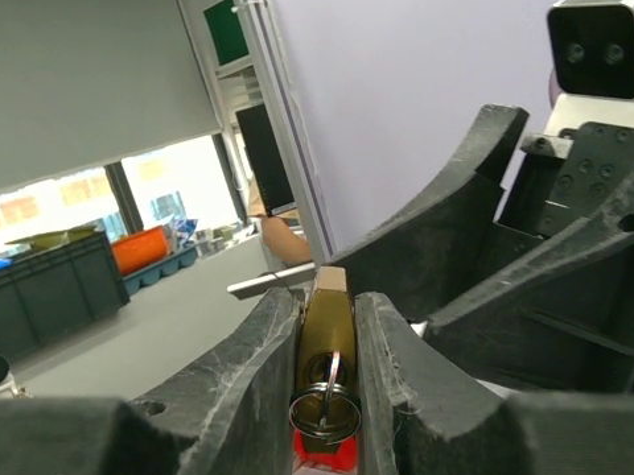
From the camera's point of view, is the point at column 35, row 119 or the point at column 164, row 53 farther away? the point at column 164, row 53
The point at column 245, row 186: less than 5 feet from camera? no
How far is the point at column 245, row 186 to the point at column 464, row 38? (in feet) 9.0 feet
How far back from the lens is the point at column 242, row 4? (in feet) 2.6 feet
The point at column 288, row 160 — depth? (in feet) 2.8 feet
